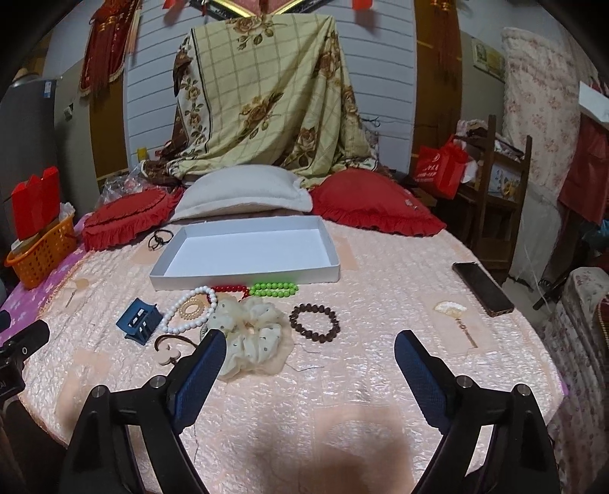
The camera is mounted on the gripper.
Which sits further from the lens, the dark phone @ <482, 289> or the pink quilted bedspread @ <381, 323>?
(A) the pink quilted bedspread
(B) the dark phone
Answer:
B
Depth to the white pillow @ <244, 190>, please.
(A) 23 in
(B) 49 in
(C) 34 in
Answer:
A
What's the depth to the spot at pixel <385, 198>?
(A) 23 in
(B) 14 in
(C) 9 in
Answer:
A
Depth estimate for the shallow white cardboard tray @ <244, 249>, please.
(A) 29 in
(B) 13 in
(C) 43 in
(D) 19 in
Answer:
D
